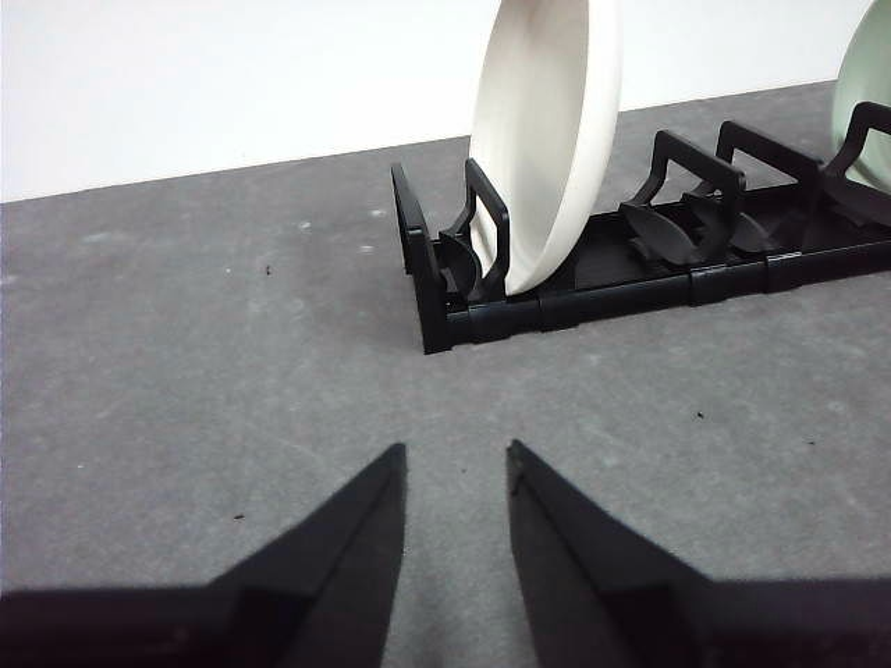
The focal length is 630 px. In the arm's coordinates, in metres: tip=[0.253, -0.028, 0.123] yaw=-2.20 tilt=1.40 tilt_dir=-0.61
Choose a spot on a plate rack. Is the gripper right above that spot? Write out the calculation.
Plate rack: at (584, 298)
Going straight down, the gripper lands: below the picture
Gap right in the picture ≈ 0.067 m
Gap up in the picture ≈ 0.229 m
Picture right, in the arm's axes = (cos(yaw), sin(yaw)) = (cos(-2.20), sin(-2.20)) = (-0.589, -0.808)
Picture up, in the arm's axes = (-sin(yaw), cos(yaw)) = (0.808, -0.589)
Move = gap right * picture right + gap up * picture up = 0.067 * (-0.589, -0.808) + 0.229 * (0.808, -0.589) = (0.146, -0.189) m
Target = tip + move = (0.253, -0.028) + (0.146, -0.189) = (0.399, -0.217) m
Distance to move = sqrt(0.146^2 + (-0.189)^2) = 0.239 m
Lined up (within 0.02 m)? 0.239 >= 0.02, so no
